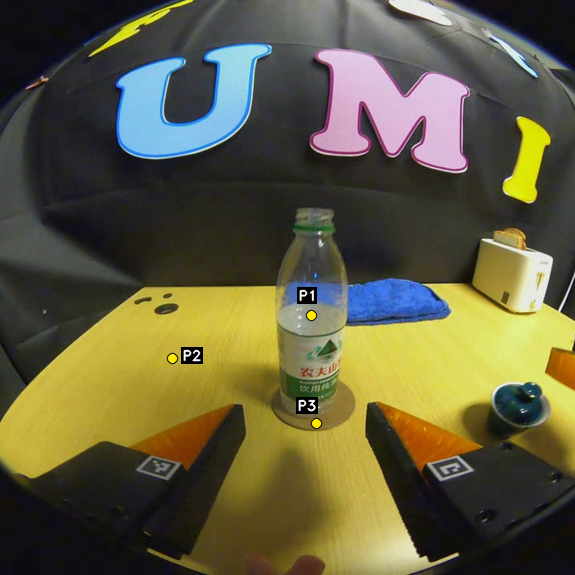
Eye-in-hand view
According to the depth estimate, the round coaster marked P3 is 23 cm from the camera.
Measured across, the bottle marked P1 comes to 5 cm.
